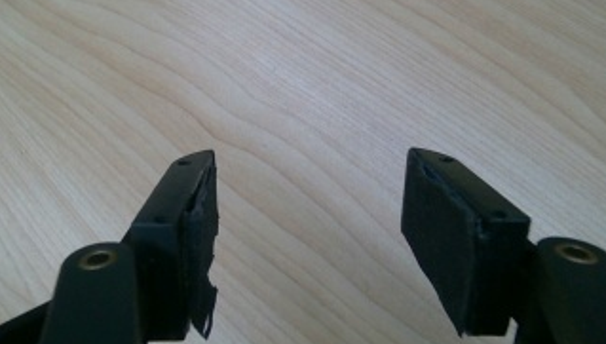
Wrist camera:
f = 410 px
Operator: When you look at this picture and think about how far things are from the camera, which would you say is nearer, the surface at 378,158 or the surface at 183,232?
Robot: surface at 183,232
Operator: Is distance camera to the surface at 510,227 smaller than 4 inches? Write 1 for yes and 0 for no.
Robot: 1
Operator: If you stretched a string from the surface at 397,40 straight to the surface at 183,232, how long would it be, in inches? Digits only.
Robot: 6.8
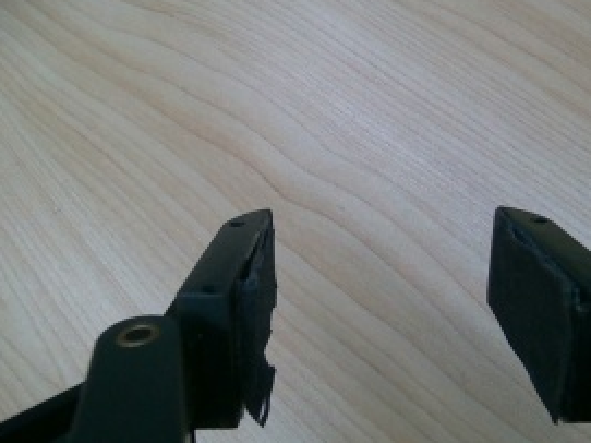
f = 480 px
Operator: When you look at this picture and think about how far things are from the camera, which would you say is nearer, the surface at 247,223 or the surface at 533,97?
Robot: surface at 247,223
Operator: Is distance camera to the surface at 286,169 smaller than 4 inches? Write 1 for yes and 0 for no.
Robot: 0
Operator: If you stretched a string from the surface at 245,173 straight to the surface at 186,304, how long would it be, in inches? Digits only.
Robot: 5.1
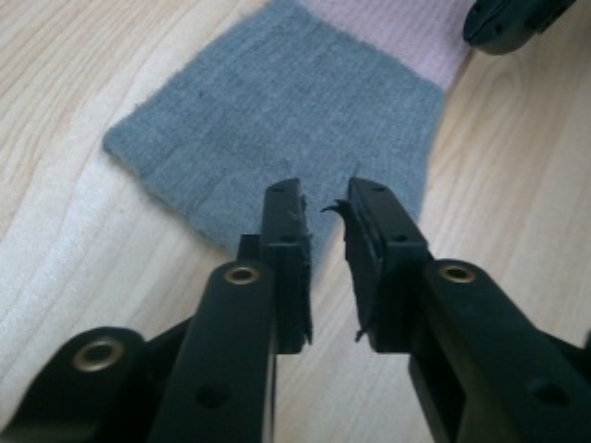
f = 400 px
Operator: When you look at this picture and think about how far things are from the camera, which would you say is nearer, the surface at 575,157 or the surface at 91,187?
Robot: surface at 91,187
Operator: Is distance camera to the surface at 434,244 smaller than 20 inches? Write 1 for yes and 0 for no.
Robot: 1
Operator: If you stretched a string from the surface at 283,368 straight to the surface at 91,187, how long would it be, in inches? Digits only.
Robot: 3.8
